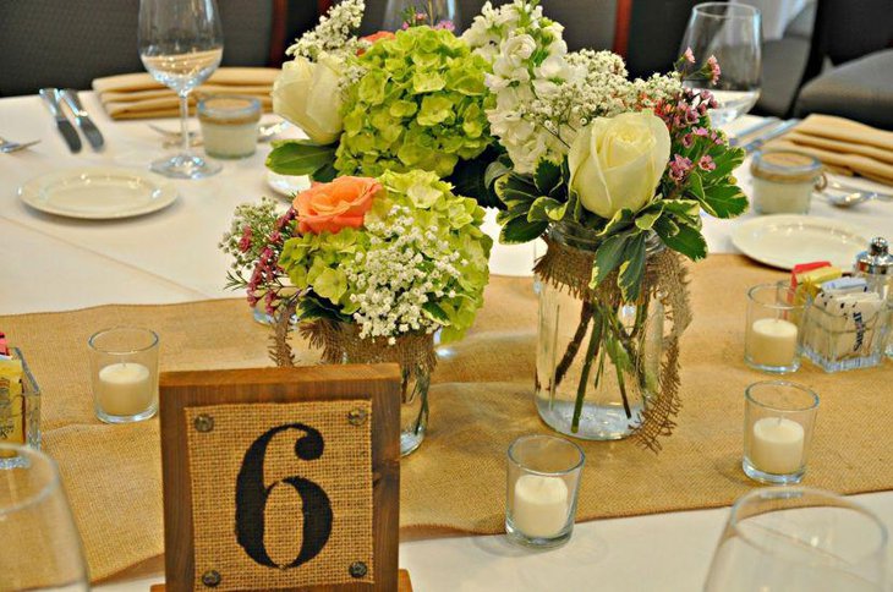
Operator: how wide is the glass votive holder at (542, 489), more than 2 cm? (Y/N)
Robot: Y
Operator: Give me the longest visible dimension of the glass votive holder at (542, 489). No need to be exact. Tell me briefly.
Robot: Roughly 7 cm at its longest.
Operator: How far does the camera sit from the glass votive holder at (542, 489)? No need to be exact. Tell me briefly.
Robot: About 105 cm.
